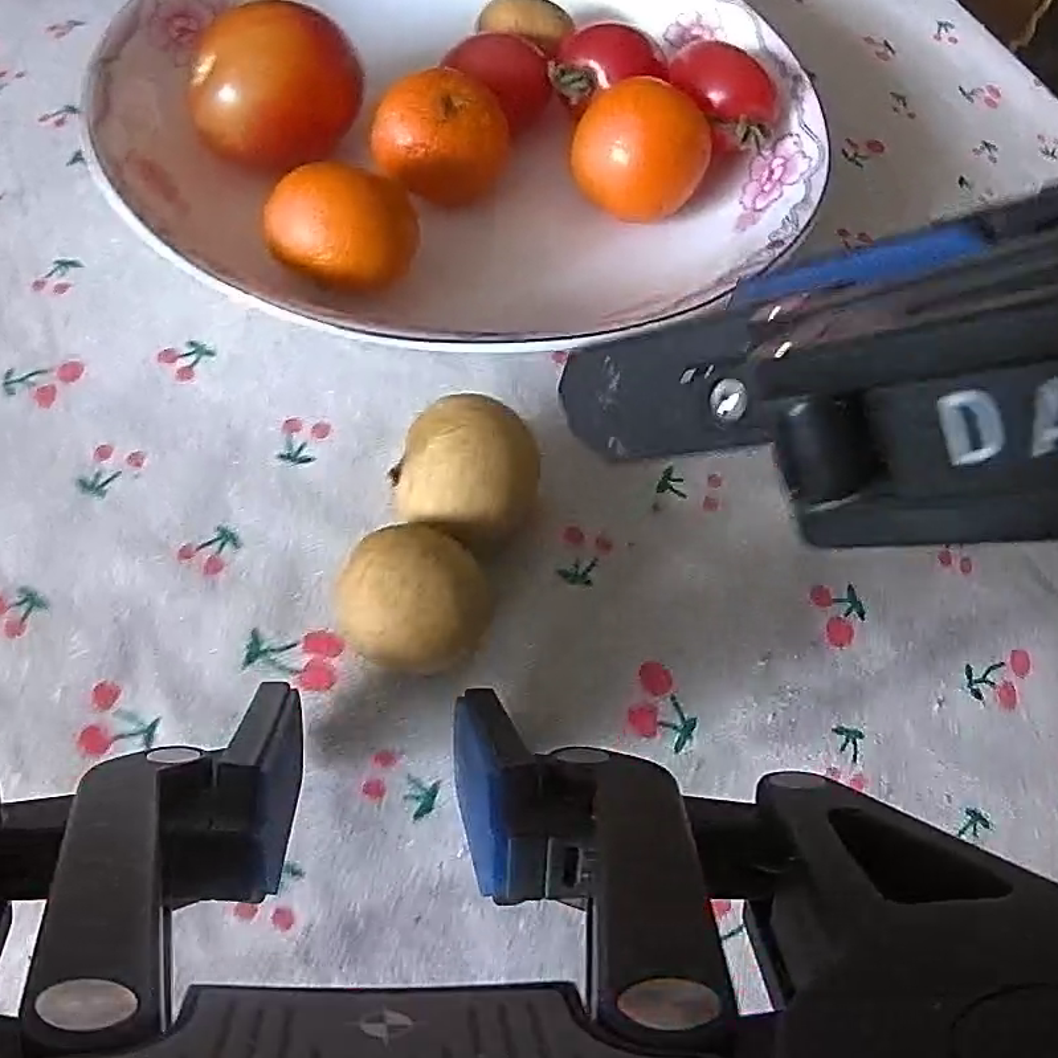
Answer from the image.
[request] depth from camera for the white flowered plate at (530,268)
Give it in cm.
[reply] 22.5 cm
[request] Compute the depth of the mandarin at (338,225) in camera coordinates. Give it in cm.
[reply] 19.3 cm
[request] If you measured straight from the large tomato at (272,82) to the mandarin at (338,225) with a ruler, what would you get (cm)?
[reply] 4.8 cm
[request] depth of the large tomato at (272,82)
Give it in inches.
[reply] 8.4 in
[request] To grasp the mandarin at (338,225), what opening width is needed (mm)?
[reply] 32 mm
